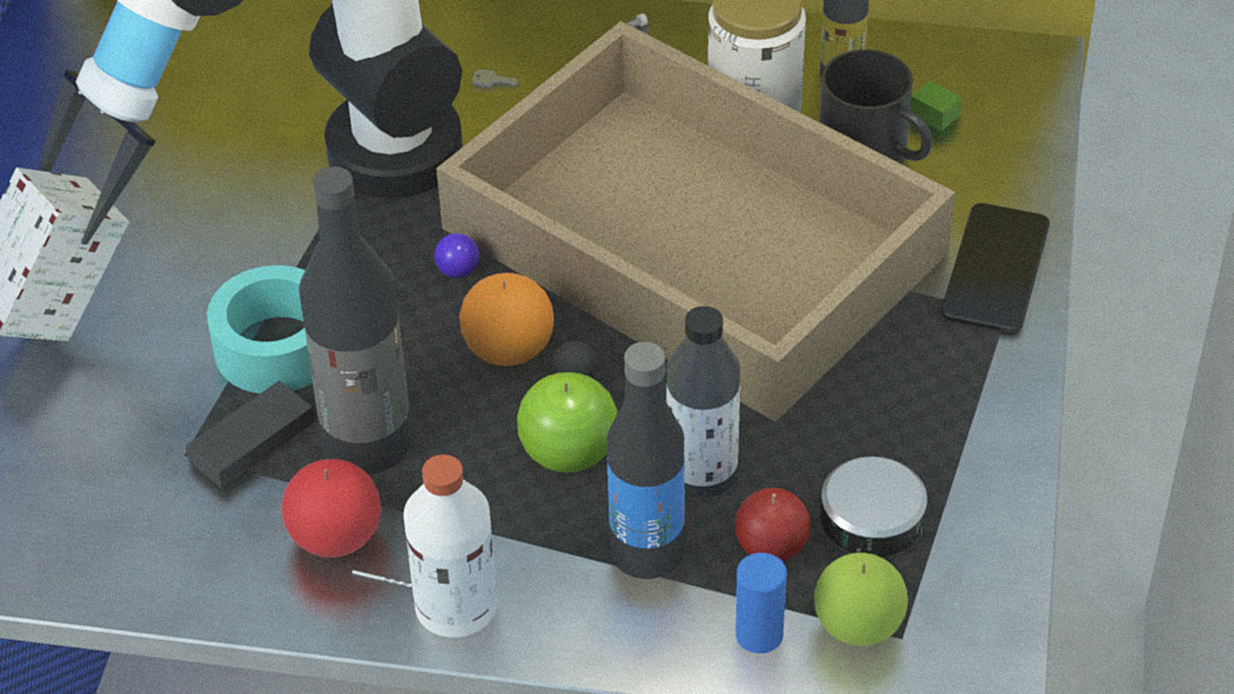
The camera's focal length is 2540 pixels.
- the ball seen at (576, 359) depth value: 2.2 metres
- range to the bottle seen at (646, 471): 1.9 metres
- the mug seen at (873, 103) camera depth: 2.4 metres
